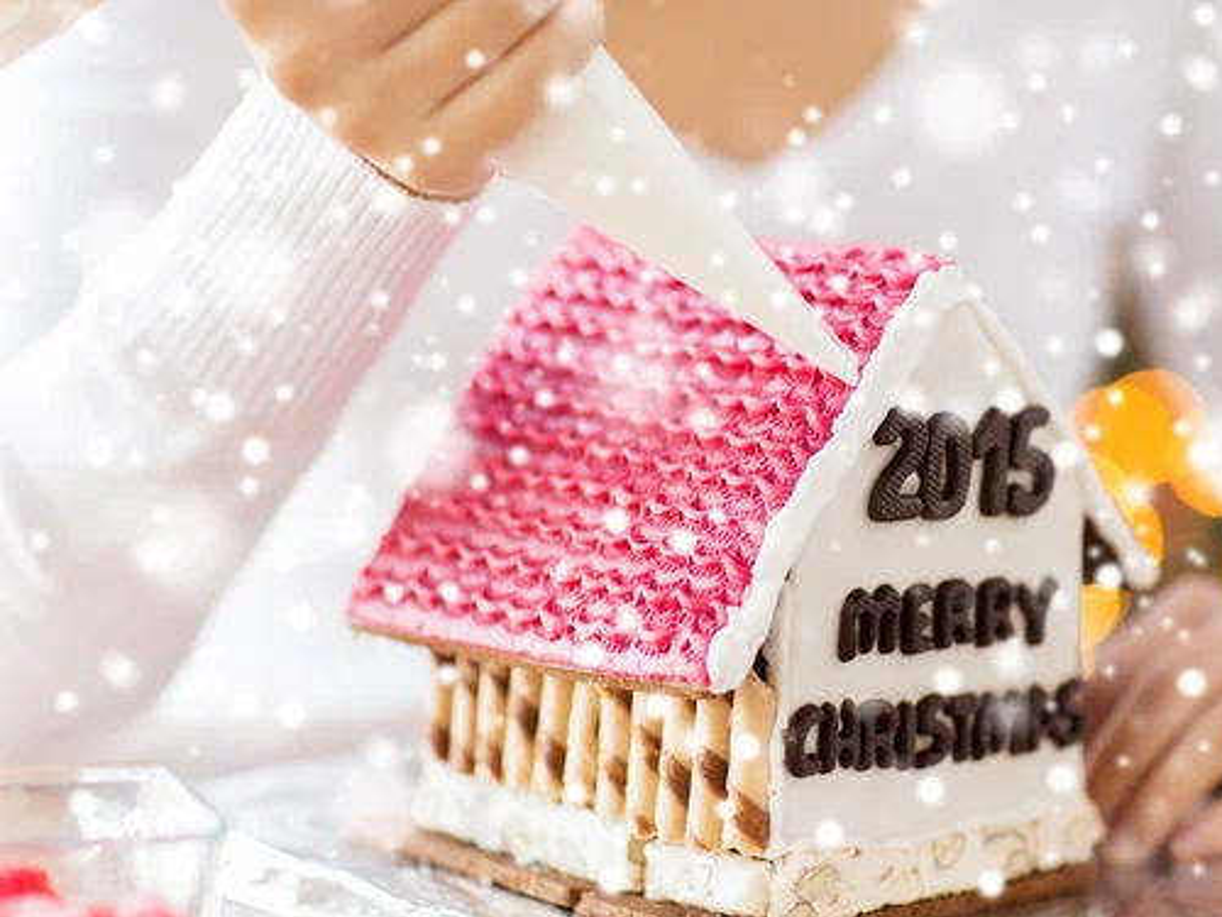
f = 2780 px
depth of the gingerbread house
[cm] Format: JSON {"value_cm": 85.1}
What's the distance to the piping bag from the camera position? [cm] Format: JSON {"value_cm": 82.1}
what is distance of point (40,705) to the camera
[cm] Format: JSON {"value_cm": 101.6}
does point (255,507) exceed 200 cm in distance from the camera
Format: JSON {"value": false}
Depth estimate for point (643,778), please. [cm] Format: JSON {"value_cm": 91.1}
